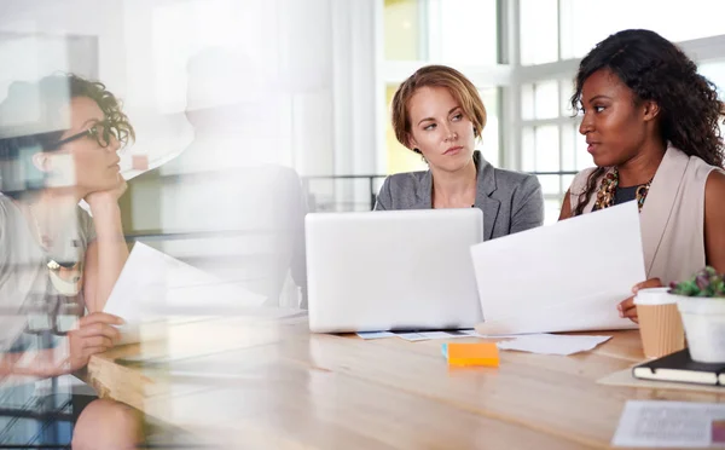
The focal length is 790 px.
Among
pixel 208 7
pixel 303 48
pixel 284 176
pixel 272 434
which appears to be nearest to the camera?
pixel 272 434

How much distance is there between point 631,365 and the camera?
1167mm

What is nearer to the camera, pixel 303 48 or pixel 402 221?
pixel 402 221

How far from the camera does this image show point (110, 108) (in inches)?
91.7

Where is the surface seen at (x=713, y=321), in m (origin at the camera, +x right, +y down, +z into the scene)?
(0.47, 0.13, 1.05)

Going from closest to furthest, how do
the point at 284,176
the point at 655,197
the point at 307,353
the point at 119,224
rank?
the point at 307,353
the point at 655,197
the point at 119,224
the point at 284,176

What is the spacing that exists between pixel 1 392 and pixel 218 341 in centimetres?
92

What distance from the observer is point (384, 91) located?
6070 millimetres

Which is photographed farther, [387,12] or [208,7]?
[387,12]

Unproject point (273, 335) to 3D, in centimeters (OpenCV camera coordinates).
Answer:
(-17, 21, 153)

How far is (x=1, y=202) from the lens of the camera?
6.63 feet

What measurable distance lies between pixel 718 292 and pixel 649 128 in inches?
34.2

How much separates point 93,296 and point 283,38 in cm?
257

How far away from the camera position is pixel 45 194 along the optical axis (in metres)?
2.08

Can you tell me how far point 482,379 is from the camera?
1.13 m

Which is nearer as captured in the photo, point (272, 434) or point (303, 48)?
point (272, 434)

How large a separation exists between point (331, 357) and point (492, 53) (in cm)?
592

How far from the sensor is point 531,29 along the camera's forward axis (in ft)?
22.5

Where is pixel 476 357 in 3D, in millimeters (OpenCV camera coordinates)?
(176, 204, 1215)

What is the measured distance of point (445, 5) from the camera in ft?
21.4

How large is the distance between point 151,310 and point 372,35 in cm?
430

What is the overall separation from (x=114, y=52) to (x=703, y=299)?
5.95 ft

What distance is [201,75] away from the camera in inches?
114
